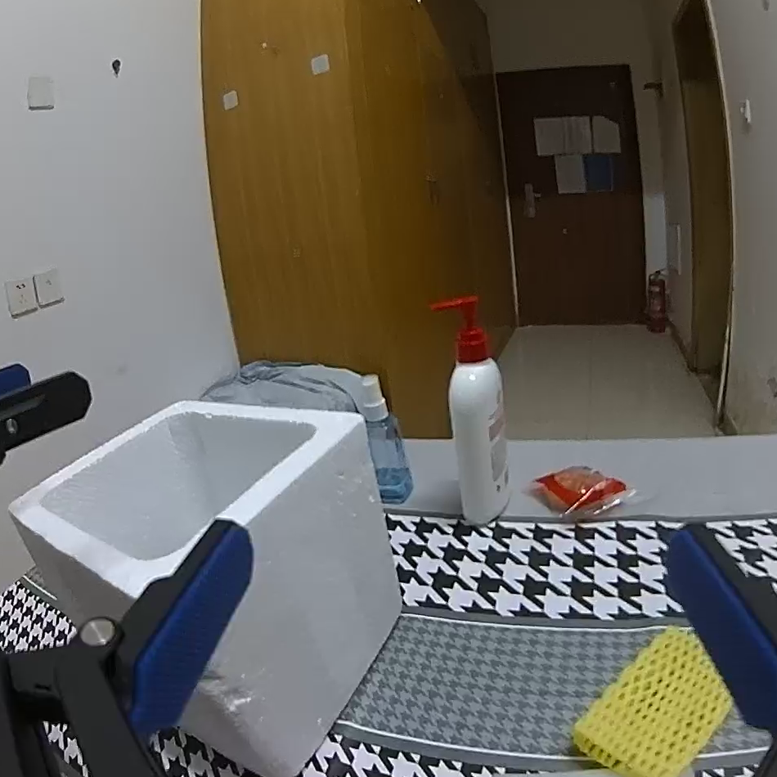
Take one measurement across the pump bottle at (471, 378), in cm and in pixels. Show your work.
Real size ≈ 20.0 cm
Edges: (460, 297), (492, 521)
Size in pixels = sqrt((492 - 460)^2 + (521 - 297)^2) = 226 px
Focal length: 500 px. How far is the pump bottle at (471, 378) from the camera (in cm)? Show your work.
Distance = focal length * real size / size in pixels = 500 * 20.0 / 226 = 44.2 cm
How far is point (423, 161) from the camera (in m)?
1.93
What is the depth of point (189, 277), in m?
1.46
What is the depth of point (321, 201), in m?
1.44
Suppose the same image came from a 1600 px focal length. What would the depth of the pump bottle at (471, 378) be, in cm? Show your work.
Distance = focal length * real size / size in pixels = 1600 * 20.0 / 226 = 141.6 cm
